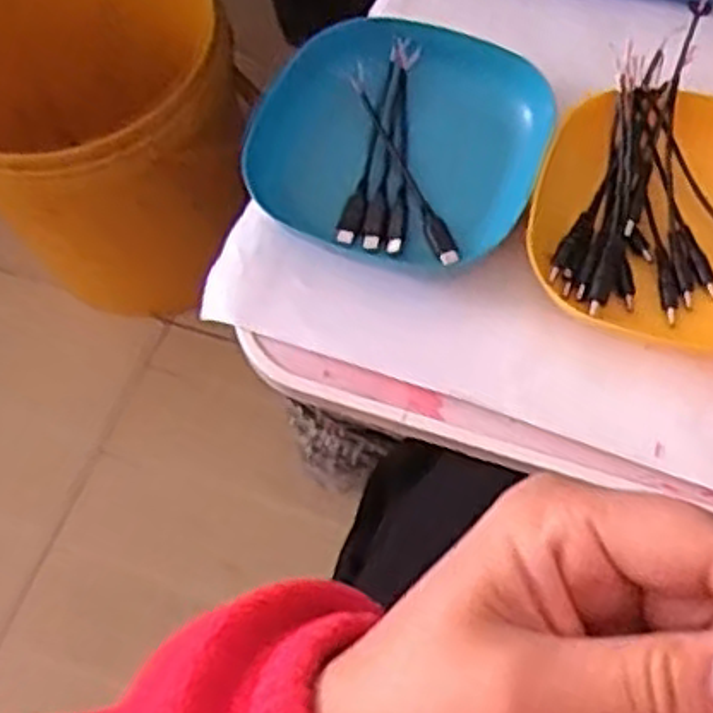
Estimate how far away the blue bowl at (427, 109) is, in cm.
50.6
